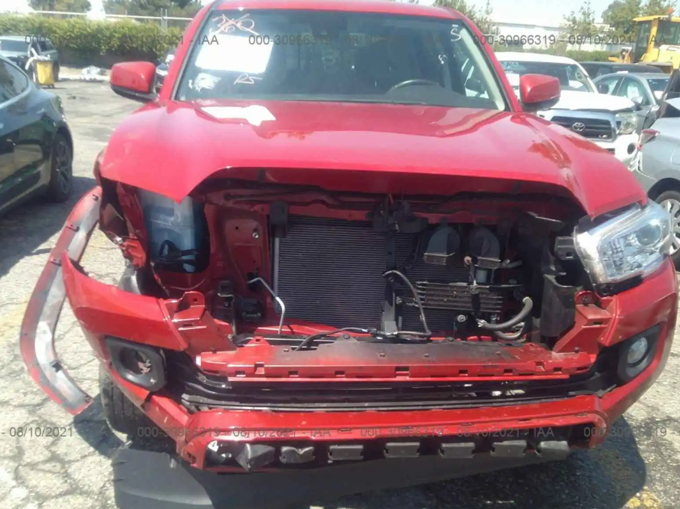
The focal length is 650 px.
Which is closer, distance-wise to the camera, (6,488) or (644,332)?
(644,332)

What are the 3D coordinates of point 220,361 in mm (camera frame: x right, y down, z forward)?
(-361, 323, 1956)

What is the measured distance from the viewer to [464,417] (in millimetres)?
1985

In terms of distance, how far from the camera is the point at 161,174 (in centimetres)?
205

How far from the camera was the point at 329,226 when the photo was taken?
2.29 meters

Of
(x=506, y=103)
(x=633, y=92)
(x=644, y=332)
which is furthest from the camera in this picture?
(x=633, y=92)

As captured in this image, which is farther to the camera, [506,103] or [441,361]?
[506,103]

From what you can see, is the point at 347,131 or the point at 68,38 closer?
the point at 347,131

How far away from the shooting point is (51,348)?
253cm

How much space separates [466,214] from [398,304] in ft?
1.32

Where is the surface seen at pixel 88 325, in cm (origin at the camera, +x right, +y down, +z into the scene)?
(-80, 23, 208)

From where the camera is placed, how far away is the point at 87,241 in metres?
2.42

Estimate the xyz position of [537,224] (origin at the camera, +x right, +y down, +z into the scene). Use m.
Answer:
(0.69, -0.10, 2.24)

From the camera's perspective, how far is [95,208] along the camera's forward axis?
2.49m

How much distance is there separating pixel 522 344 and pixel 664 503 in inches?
43.0

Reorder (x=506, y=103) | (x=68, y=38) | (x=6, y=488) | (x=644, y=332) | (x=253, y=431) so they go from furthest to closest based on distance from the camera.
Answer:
1. (x=68, y=38)
2. (x=506, y=103)
3. (x=6, y=488)
4. (x=644, y=332)
5. (x=253, y=431)

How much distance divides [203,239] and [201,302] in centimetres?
30

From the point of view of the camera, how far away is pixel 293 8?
3.62 m

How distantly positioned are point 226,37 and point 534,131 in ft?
5.70

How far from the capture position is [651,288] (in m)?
2.22

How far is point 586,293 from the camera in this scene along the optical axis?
219cm

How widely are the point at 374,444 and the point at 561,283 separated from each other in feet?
2.96

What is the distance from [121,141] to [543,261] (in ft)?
5.12
